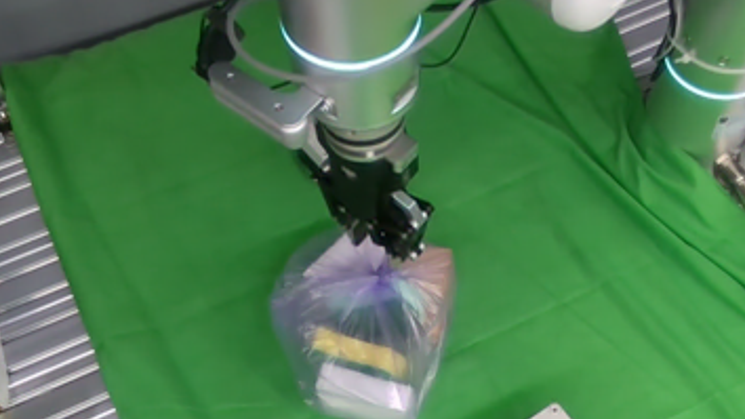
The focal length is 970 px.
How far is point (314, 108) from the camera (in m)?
0.732
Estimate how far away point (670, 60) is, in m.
1.091
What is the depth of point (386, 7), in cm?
63.7
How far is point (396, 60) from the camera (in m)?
0.691
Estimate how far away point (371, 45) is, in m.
0.659
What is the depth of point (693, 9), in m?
1.013
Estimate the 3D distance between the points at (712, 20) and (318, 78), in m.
0.487
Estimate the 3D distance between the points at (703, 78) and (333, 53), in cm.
54.0
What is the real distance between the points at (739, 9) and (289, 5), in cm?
52.0
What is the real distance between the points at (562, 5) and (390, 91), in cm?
14.4
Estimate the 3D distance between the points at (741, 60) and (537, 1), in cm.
45.3
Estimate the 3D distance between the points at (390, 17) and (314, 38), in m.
0.054
